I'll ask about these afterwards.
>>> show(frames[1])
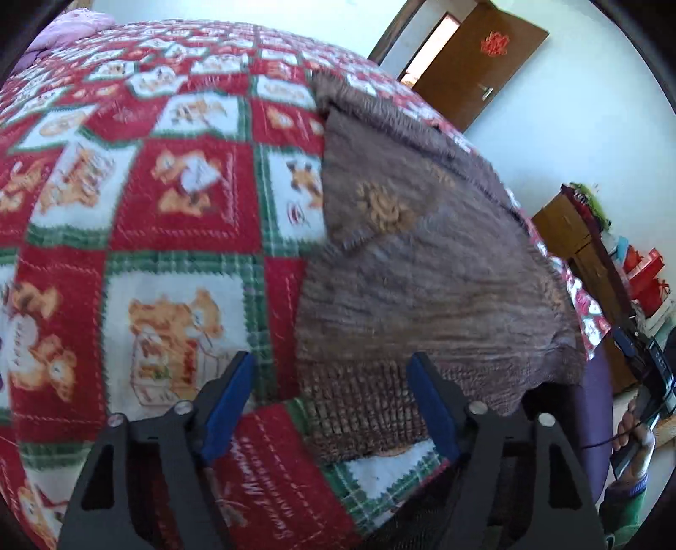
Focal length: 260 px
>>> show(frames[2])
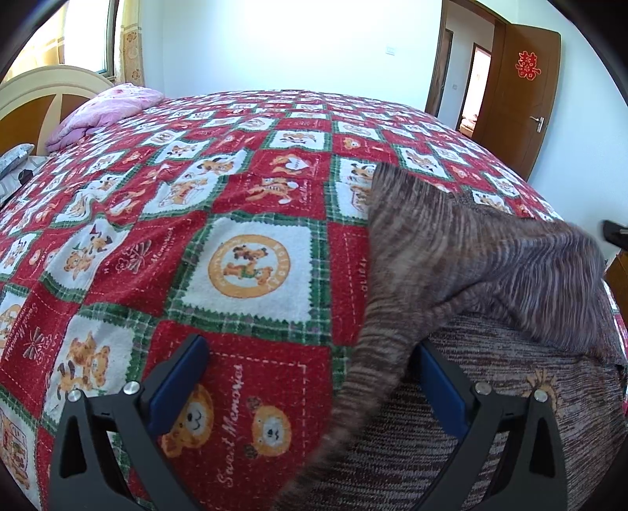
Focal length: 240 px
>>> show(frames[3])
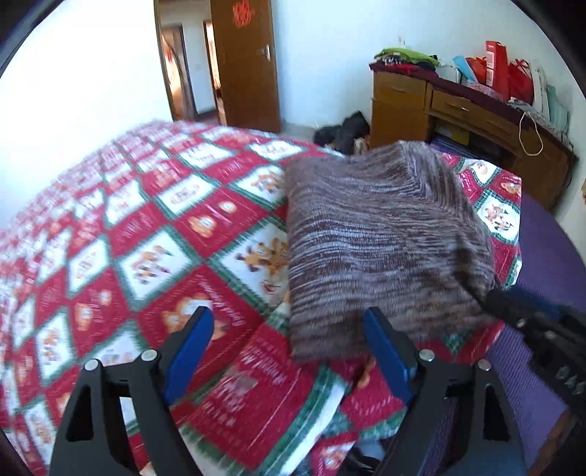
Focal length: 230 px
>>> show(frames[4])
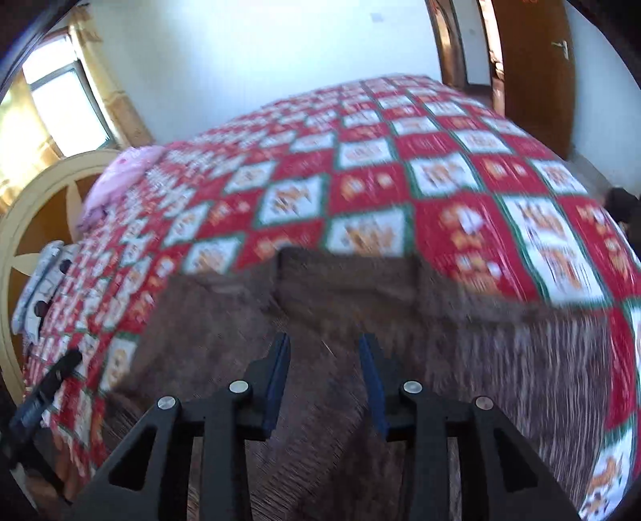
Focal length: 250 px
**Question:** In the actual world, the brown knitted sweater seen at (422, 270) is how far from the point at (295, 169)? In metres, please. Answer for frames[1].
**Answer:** roughly 0.114 meters

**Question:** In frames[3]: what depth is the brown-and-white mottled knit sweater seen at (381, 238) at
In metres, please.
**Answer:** roughly 0.149 meters

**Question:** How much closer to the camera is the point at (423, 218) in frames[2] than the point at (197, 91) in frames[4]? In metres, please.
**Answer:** 1.293 meters

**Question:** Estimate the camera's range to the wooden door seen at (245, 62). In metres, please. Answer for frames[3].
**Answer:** roughly 1.740 meters

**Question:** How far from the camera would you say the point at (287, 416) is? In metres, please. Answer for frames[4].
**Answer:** roughly 0.138 meters

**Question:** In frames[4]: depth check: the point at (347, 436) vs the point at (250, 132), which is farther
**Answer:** the point at (250, 132)

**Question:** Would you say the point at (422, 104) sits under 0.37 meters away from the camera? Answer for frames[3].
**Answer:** no

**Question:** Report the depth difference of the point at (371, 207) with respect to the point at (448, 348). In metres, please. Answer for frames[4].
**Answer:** roughly 0.123 meters

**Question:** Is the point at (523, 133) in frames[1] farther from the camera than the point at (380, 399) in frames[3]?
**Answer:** yes

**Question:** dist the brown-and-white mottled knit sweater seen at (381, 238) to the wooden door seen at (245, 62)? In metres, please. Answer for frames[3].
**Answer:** roughly 2.606 meters

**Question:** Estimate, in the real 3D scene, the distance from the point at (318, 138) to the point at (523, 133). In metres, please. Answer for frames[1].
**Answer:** roughly 2.311 meters

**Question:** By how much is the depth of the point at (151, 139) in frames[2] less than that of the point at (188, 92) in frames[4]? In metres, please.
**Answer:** 1.090 meters

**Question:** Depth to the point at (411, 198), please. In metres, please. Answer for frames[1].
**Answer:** roughly 0.214 meters

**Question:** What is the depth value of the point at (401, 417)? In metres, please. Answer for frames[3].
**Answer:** roughly 0.097 meters

